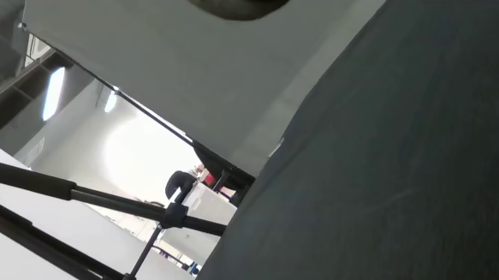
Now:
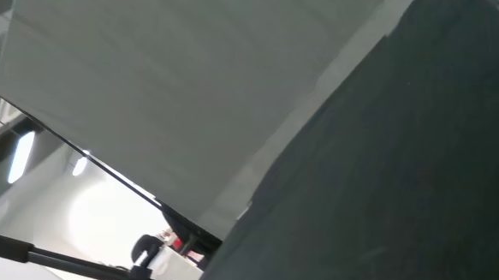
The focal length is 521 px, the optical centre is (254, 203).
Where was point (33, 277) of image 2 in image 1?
[76, 213]
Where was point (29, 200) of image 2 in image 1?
[64, 138]
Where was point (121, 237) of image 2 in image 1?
[154, 173]
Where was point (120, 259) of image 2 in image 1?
[153, 195]
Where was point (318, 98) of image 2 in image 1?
[352, 26]
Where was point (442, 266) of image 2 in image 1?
[465, 208]
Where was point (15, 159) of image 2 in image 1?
[48, 96]
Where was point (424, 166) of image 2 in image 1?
[454, 108]
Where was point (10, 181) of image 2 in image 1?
[44, 118]
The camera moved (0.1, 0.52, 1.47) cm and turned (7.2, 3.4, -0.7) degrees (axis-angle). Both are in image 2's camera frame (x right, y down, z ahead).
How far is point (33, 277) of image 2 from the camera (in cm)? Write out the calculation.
Match in image 1: (76, 213)
Lens distortion: small
Without the rotation = (76, 213) rotated by (-7.2, -3.4, 0.7) degrees = (38, 278)
Shift in x = 38 - 33 = 5 px, too small to triangulate
Depth by eye ≈ 282.1 cm
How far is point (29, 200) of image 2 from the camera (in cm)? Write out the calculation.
Match in image 1: (64, 138)
Lens distortion: small
Without the rotation = (64, 138) rotated by (-7.2, -3.4, 0.7) degrees = (30, 201)
Shift in x = 30 - 29 = 1 px, too small to triangulate
Depth by eye ≈ 700.2 cm
